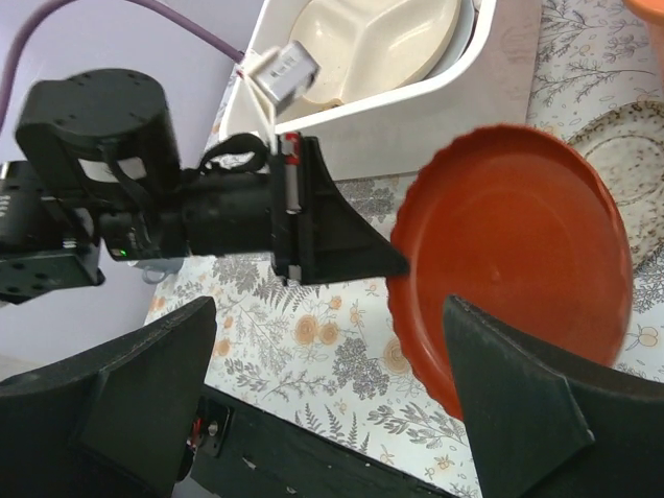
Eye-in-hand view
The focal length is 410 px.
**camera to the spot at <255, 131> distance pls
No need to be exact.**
54 cm

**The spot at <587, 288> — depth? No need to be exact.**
20 cm

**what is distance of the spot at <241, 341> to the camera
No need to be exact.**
62 cm

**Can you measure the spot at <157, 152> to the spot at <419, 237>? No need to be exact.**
18 cm

